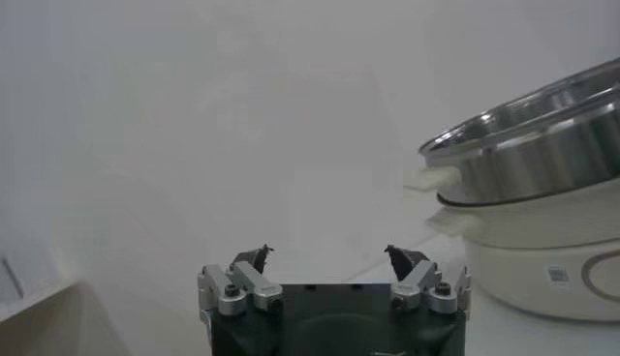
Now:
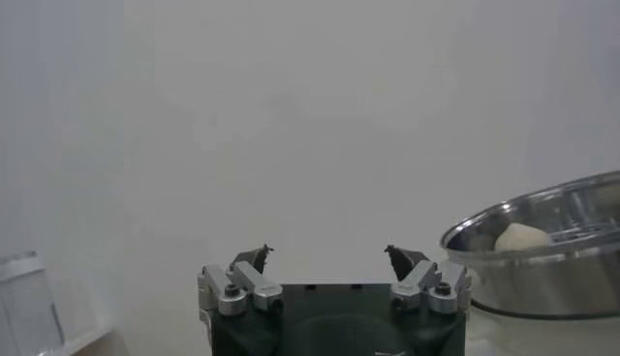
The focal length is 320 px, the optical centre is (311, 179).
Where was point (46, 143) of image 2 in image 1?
out of view
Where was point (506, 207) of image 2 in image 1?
[485, 118]
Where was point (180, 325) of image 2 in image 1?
[153, 270]
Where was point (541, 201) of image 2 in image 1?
[519, 109]
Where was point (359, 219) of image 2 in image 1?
[335, 146]
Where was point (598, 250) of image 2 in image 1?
[591, 115]
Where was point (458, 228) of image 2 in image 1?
[438, 140]
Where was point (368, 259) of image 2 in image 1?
[346, 188]
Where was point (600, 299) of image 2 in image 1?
[589, 168]
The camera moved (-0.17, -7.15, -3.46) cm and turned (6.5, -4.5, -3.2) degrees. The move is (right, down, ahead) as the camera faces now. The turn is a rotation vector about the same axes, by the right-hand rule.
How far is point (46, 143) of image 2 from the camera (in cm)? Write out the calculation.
Match in image 1: out of view, so can't triangulate
Depth by eye ≈ 64.2 cm
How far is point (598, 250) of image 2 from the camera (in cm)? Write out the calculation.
Match in image 1: (591, 115)
Lens distortion: small
With the camera's turn undone = (591, 115) rotated by (-6.5, 4.5, 3.2) degrees = (637, 166)
Disparity in y = 166 - 250 = -84 px
Pixels from centre = 166 - 179 = -13 px
Depth = (focal length · move down - pixels from centre · move ahead) / disparity = (320 · (-7.15) - (-13) · (-3.46)) / (-84) = (-2288 - 44.98) / (-84) = -2332.98 / (-84) = 27.8 cm
